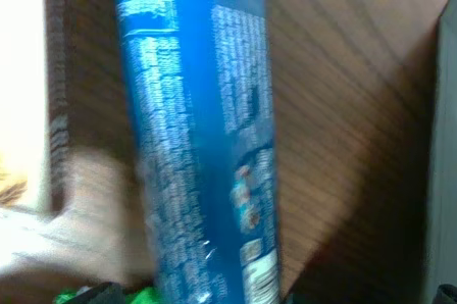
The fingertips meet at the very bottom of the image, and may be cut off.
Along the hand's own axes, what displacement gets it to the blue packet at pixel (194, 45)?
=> Left by 0.023 meters, up by 0.066 meters, forward by 0.036 meters
